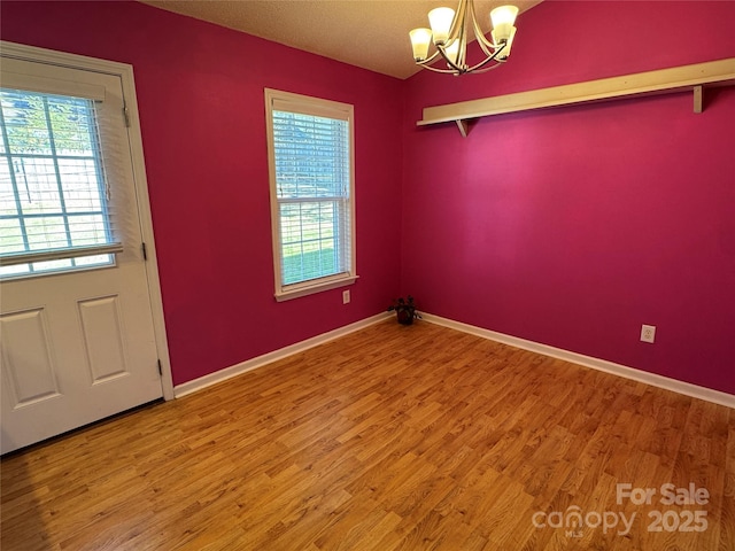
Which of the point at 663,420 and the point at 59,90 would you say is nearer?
the point at 59,90

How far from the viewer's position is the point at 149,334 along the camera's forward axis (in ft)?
7.95

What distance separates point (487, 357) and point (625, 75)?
7.20ft

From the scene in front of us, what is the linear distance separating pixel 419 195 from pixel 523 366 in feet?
6.01

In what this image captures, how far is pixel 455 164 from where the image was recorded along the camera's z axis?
137 inches

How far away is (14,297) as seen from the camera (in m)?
1.93

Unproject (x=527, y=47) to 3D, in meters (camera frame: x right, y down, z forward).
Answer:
(1.19, -1.70, 2.88)

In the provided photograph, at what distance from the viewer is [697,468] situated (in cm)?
192

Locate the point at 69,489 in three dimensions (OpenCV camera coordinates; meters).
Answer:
(-1.41, 1.01, 1.83)

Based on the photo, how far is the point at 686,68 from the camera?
2.29m

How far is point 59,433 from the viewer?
2.18 meters

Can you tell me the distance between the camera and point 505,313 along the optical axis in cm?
342

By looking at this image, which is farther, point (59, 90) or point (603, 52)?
point (603, 52)

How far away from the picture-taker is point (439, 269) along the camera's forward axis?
3.81m

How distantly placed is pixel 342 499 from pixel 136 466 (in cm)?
109

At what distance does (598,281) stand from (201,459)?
2.88 metres

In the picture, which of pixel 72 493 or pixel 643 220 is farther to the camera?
pixel 643 220

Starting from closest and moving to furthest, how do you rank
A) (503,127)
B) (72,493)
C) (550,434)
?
1. (72,493)
2. (550,434)
3. (503,127)

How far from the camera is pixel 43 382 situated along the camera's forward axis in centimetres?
208

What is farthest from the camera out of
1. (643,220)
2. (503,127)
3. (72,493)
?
(503,127)

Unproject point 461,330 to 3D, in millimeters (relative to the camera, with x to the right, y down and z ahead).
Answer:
(903, 526, 3738)

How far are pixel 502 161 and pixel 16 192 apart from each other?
3.14m

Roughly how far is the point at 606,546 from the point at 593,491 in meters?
0.29
